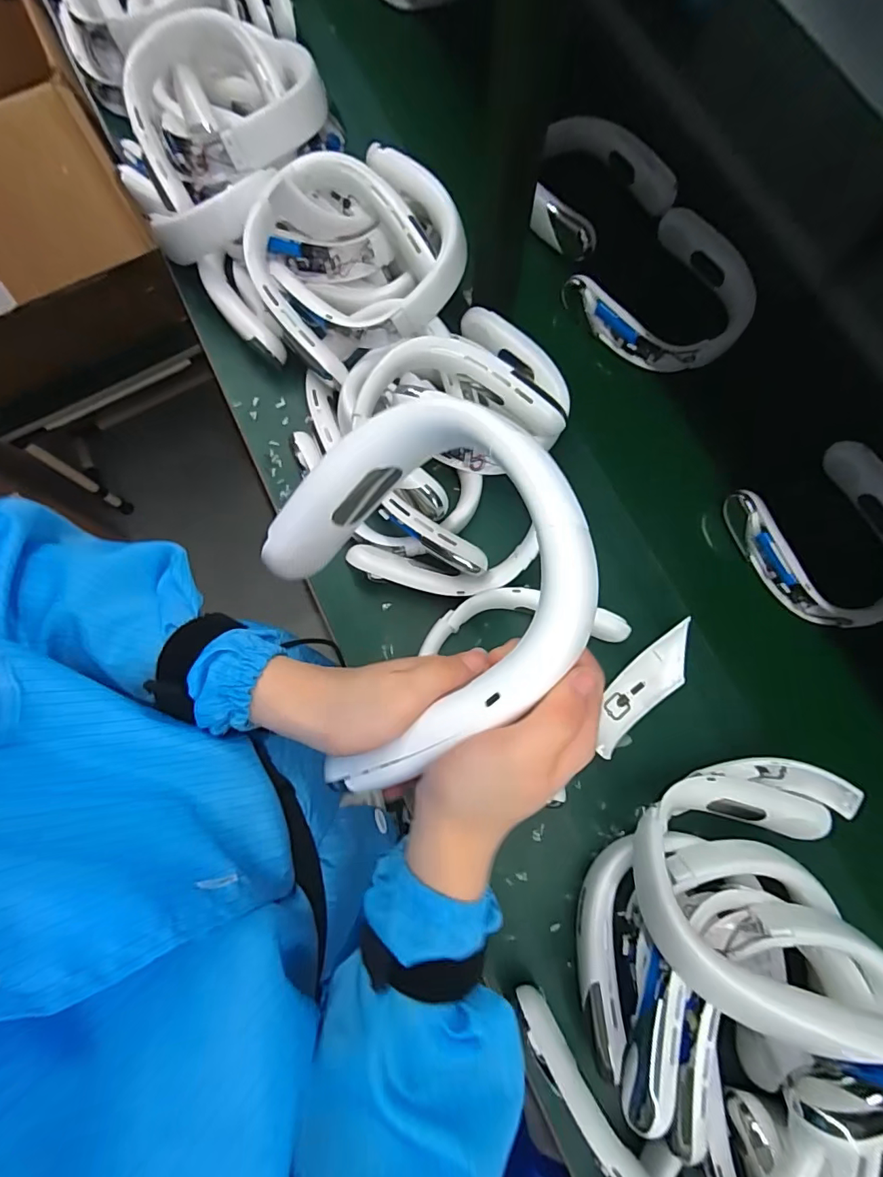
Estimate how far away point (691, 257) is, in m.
0.629
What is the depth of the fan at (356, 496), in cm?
27.5
